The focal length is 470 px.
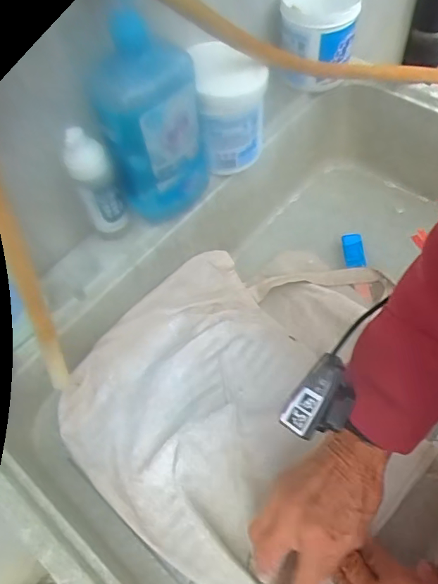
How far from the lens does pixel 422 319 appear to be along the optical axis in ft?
1.17

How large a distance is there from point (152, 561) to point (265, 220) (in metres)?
0.56

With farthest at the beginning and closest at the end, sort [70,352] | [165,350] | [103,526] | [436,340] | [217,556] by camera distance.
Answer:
[165,350], [70,352], [103,526], [217,556], [436,340]

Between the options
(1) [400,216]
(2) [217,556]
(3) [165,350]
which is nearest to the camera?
(2) [217,556]

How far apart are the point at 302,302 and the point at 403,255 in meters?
0.26

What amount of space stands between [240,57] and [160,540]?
539 millimetres

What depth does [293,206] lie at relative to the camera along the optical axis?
87.0 cm

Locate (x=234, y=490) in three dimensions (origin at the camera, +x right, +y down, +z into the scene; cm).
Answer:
(1.7, 21.0, 49.4)

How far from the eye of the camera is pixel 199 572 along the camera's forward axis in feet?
1.48

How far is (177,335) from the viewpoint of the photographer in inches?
25.32

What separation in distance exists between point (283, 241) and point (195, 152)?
343 millimetres

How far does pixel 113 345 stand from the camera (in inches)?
23.90

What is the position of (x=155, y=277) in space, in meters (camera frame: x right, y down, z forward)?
(-0.089, -0.020, 0.654)

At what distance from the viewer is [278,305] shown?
2.434 feet

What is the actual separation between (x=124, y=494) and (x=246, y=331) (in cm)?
24.9

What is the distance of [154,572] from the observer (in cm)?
47.2

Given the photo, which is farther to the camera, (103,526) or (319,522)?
(103,526)

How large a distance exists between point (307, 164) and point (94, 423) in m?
0.58

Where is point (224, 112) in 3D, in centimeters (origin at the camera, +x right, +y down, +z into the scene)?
(0.6, -21.8, 57.1)

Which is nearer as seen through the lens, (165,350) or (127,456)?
(127,456)

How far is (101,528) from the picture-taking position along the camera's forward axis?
1.708ft

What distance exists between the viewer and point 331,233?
2.902 ft

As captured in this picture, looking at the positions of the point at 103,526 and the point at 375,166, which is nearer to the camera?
the point at 103,526
